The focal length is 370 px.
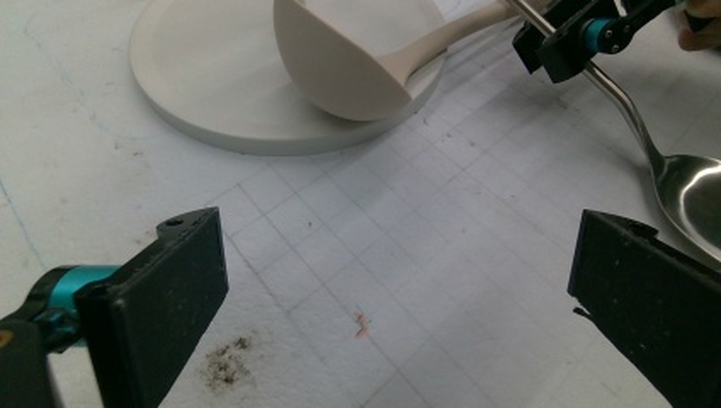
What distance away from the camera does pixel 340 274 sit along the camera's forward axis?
16.9 cm

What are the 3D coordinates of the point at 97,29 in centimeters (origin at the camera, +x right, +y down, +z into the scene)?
(-18.5, -12.3, 25.7)

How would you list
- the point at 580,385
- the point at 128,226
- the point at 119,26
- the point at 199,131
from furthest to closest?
the point at 119,26 → the point at 199,131 → the point at 128,226 → the point at 580,385

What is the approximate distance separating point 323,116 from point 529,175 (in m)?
0.12

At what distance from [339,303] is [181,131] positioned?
0.13 m

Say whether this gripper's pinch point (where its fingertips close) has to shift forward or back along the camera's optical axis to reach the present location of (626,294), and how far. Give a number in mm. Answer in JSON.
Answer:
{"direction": "back", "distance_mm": 35}

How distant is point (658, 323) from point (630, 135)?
0.20 metres

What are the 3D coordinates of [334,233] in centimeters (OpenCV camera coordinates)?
(-1.3, 1.5, 18.0)

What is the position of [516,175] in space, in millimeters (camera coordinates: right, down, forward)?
(85, -15, 202)

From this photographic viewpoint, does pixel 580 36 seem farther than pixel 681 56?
No

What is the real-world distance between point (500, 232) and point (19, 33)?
33.8cm

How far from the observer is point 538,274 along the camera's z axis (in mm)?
173

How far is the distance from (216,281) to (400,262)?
0.10 metres

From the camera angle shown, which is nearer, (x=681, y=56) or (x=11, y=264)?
(x=11, y=264)

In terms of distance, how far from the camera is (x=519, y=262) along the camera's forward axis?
6.91 inches

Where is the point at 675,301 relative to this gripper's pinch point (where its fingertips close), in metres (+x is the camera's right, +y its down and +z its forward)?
(0.048, 0.011, -0.046)

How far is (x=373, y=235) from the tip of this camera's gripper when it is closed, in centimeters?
6.7

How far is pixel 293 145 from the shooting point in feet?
0.65

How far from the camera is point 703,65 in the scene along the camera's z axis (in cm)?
26.1

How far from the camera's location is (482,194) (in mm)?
195

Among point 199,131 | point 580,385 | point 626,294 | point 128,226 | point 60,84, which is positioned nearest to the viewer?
point 626,294

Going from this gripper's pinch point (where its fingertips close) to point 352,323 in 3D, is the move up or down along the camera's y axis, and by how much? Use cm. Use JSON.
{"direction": "down", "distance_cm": 4.4}

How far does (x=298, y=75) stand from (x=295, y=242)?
7.9 centimetres

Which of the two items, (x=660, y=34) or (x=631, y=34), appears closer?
(x=631, y=34)

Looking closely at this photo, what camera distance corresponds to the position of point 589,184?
202 millimetres

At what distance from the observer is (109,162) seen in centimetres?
19.8

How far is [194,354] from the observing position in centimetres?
14.9
